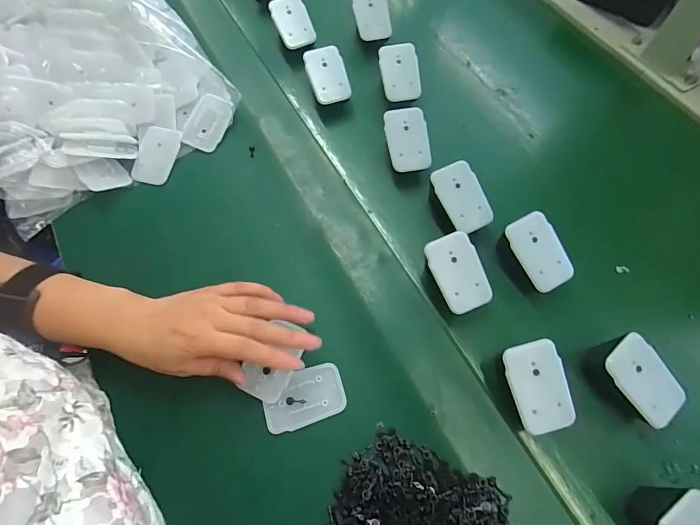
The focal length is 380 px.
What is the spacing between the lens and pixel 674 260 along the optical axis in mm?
617

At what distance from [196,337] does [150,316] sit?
1.72 inches

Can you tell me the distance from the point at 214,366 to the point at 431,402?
18.8 cm

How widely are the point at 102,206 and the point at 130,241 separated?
0.045 metres

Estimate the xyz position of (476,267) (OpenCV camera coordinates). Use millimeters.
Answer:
(114, 4, 341)

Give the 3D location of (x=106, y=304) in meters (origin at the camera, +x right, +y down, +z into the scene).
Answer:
(-0.199, 0.034, 0.309)

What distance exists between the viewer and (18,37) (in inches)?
16.99

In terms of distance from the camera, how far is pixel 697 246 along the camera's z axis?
0.593 meters

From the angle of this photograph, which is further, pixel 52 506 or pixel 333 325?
pixel 333 325

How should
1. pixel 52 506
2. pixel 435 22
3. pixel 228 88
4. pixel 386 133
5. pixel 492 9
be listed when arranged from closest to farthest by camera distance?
1. pixel 52 506
2. pixel 386 133
3. pixel 228 88
4. pixel 492 9
5. pixel 435 22

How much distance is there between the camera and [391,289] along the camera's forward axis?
364 millimetres

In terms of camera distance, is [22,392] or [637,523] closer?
[22,392]

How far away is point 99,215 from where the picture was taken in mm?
415

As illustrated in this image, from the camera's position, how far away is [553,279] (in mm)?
342

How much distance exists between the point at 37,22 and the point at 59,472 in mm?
497

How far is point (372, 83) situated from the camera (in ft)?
1.627

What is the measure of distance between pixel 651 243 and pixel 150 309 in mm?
740

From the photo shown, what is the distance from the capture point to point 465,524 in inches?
11.22

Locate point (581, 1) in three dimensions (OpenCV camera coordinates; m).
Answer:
(0.295, -0.332, 0.482)

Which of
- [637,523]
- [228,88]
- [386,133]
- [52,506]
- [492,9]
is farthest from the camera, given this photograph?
[492,9]

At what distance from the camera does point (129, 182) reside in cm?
41.6

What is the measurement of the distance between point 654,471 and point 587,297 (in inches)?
18.18

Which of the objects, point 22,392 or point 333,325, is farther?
point 333,325
